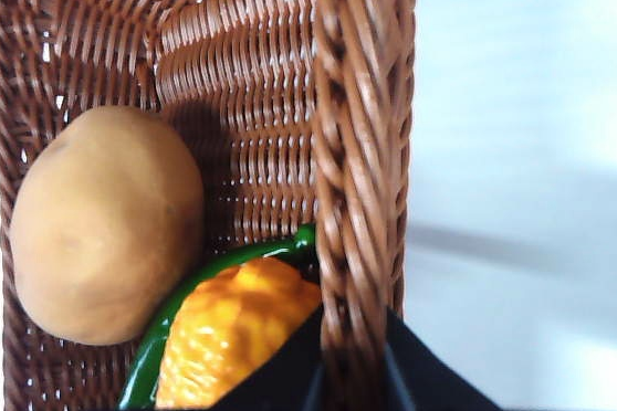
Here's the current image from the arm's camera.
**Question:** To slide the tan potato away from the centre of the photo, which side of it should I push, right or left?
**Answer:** right

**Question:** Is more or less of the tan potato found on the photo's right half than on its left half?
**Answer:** less

